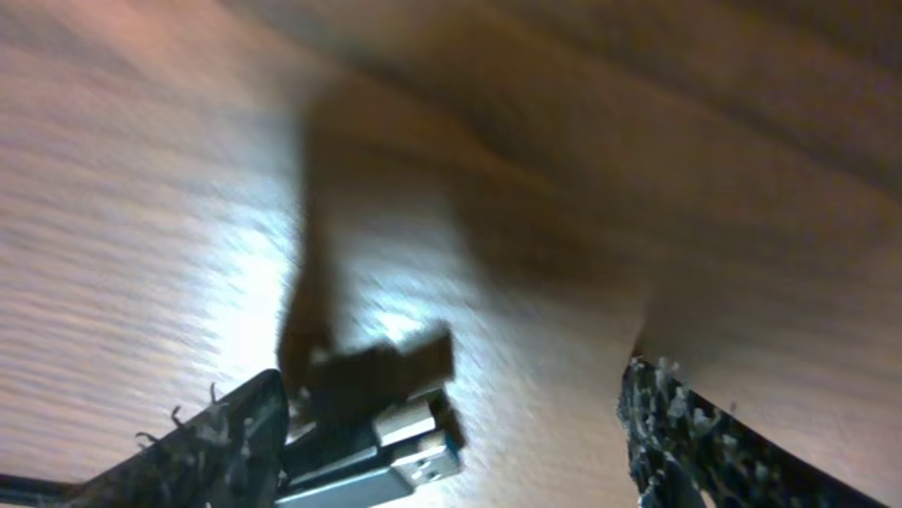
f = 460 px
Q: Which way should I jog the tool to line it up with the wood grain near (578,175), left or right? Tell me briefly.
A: The wood grain near (578,175) is positioned to the gripper's right.
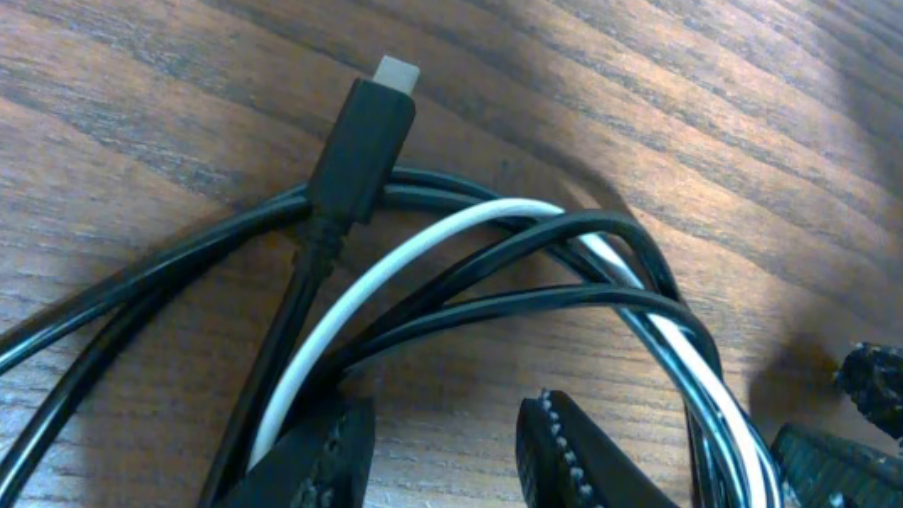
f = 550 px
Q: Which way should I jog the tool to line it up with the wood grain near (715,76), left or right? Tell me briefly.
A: The wood grain near (715,76) is positioned to the gripper's right.
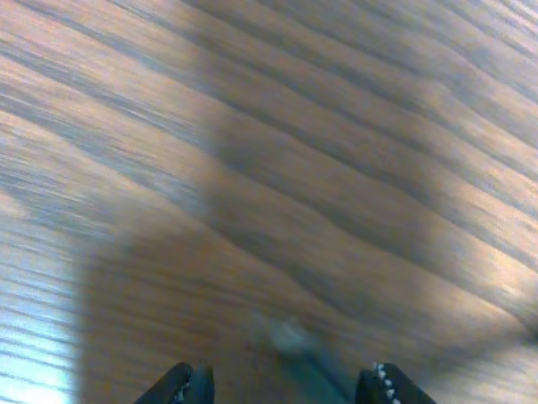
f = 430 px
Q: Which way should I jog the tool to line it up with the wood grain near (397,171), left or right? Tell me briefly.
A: The wood grain near (397,171) is positioned to the gripper's right.
